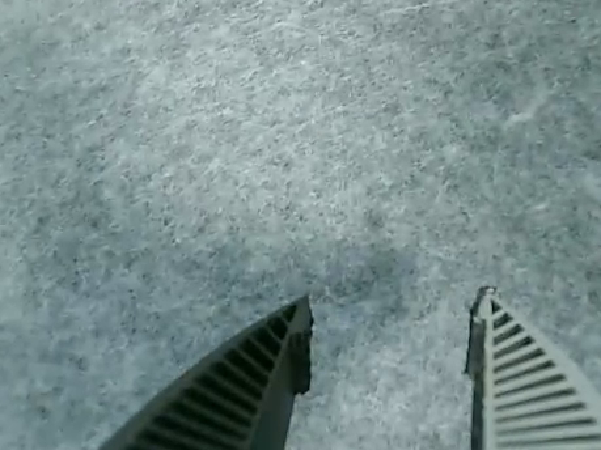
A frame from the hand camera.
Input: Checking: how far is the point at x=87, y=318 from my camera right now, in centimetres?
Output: 17.2 cm.
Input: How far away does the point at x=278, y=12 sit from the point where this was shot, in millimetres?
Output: 181 mm.
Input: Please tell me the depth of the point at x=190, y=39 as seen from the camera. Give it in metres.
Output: 0.186 m.
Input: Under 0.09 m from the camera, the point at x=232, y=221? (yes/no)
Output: No.
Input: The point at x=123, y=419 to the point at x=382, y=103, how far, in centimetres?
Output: 11.2 cm.
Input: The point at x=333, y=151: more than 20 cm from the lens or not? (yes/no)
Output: No.
